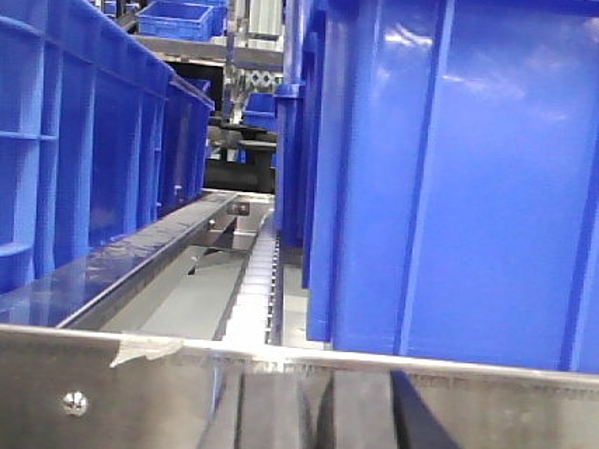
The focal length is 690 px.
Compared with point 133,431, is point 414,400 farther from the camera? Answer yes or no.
no
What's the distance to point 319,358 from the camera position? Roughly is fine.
28 centimeters
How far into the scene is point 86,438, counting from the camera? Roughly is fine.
25 centimeters
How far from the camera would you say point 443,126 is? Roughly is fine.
27 centimeters
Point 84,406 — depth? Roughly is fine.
25 centimeters
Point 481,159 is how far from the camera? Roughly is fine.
27 centimeters
